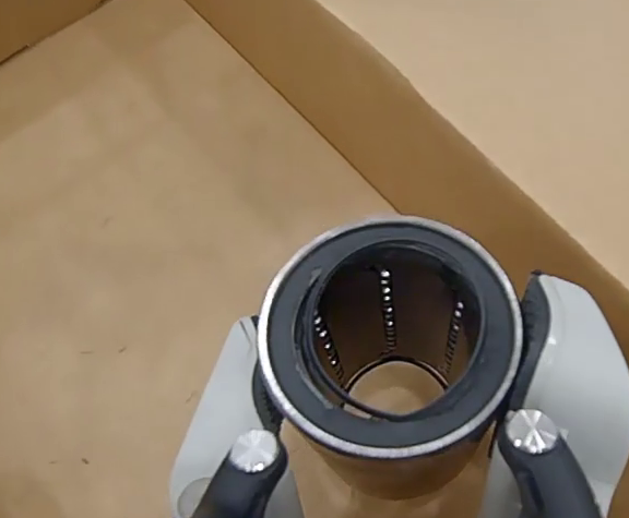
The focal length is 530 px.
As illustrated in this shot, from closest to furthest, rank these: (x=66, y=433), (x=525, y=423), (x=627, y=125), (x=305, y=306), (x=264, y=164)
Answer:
(x=525, y=423), (x=305, y=306), (x=627, y=125), (x=66, y=433), (x=264, y=164)

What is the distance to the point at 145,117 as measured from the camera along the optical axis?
254mm

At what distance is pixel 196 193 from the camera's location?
0.234m

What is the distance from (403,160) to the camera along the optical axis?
0.189 metres

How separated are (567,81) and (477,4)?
1.90 inches

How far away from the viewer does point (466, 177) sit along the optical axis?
6.31 inches

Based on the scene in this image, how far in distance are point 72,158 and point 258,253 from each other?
96 millimetres

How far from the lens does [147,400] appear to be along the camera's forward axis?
0.202 metres

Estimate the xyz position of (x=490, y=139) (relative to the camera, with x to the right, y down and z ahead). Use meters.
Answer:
(0.050, -0.035, 0.150)

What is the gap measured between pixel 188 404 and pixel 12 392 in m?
0.067

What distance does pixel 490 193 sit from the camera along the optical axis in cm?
15.4

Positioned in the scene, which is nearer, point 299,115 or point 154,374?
point 154,374

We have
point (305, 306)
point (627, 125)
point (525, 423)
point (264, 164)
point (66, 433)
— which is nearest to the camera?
point (525, 423)

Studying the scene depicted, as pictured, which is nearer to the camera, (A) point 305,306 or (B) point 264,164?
(A) point 305,306

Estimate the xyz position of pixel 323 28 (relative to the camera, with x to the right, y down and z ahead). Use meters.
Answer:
(0.002, -0.076, 0.183)

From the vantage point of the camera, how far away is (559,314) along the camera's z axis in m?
0.096

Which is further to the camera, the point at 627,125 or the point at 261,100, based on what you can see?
the point at 261,100

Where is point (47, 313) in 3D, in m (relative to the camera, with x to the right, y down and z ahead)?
(-0.105, 0.022, 0.222)

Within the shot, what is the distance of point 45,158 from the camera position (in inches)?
9.92

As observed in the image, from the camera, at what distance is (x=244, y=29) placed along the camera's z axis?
240 millimetres

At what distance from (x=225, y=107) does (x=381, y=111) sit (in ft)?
0.307

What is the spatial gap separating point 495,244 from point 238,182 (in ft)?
0.378

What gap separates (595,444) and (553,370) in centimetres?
1.5
